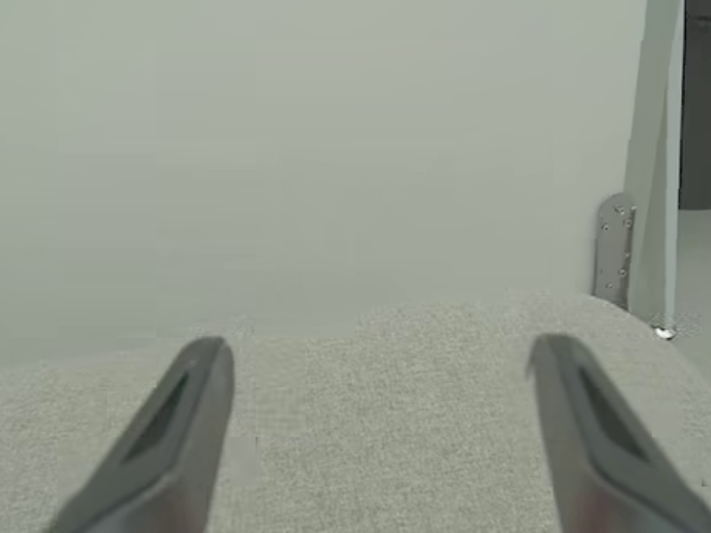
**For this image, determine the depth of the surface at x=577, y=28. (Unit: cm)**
About 56.8 cm.

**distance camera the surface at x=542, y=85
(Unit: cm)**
About 59.2 cm.

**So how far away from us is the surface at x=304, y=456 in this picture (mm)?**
About 278 mm.

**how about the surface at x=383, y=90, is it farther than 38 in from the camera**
No.

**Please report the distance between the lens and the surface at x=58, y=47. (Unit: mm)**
About 532 mm.

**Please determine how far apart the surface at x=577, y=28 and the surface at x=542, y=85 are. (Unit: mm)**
About 48 mm.

